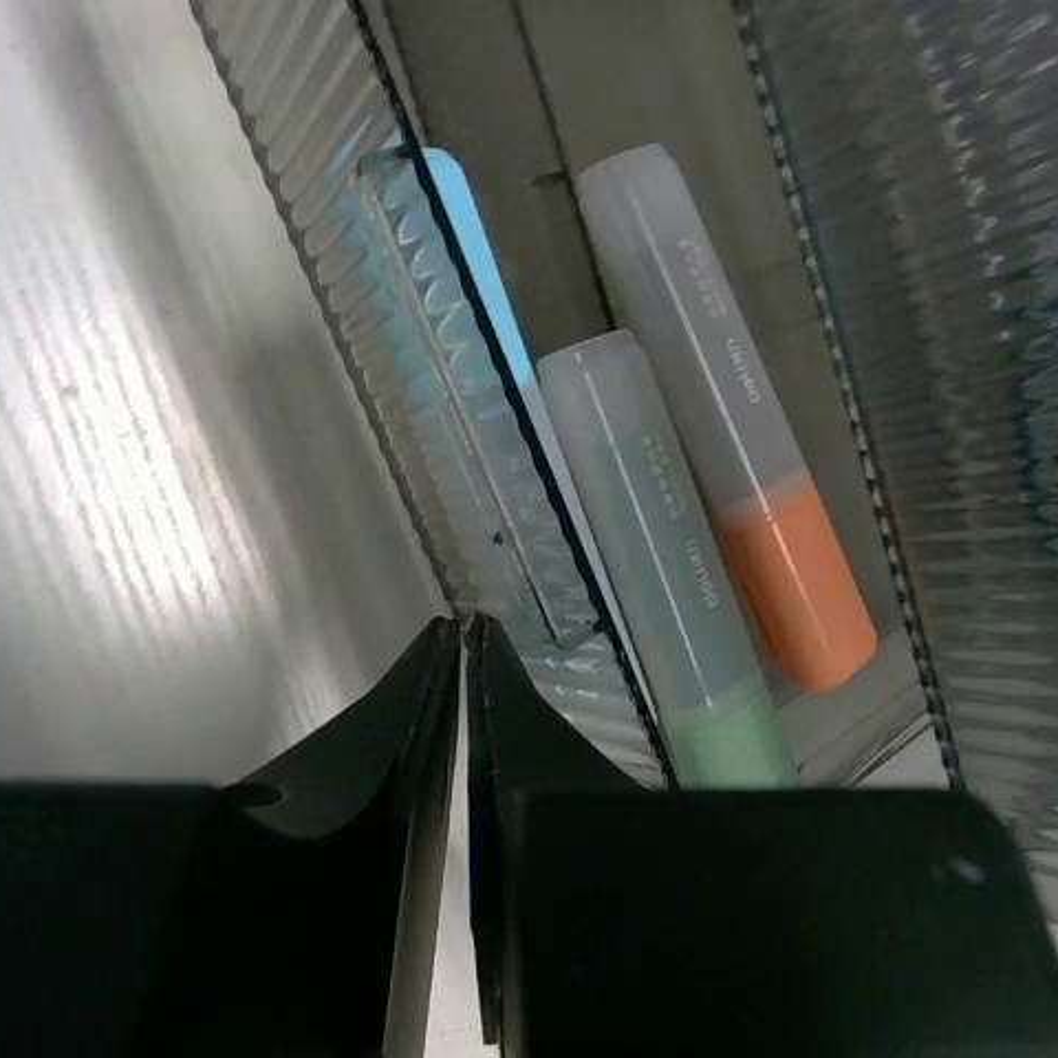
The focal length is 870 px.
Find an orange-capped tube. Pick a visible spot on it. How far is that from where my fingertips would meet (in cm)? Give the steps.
Where the fingertips would meet: at (464, 638), depth ≈ 14.9 cm
Orange-capped tube: at (776, 538), depth ≈ 17.7 cm
Ahead = object depth − fingertip depth = 17.7 − 14.9 = 2.8 cm
Right of the fingertips ≈ 6.3 cm
Down from the fingertips ≈ -1.7 cm
Distance = √(ahead² + right² + down²) = √(2.8² + 6.3² + (-1.7)²) = 7.1 cm
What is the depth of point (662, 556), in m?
0.164
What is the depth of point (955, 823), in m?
0.034
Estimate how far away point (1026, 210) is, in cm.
10.9
